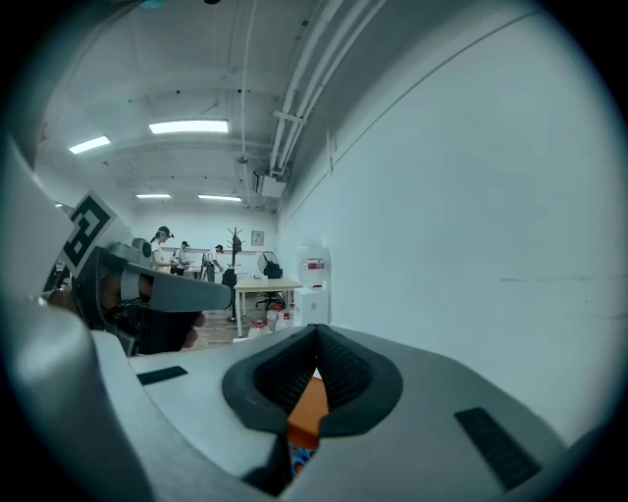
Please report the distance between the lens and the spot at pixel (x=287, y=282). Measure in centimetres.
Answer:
261.5
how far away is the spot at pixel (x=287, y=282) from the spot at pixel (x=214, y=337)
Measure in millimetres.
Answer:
1478
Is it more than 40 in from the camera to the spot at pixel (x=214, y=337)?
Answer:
Yes
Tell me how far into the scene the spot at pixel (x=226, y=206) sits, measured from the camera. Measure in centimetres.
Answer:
473.4
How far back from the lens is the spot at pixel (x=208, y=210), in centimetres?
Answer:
448.8
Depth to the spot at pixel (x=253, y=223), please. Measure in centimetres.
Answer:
511.7
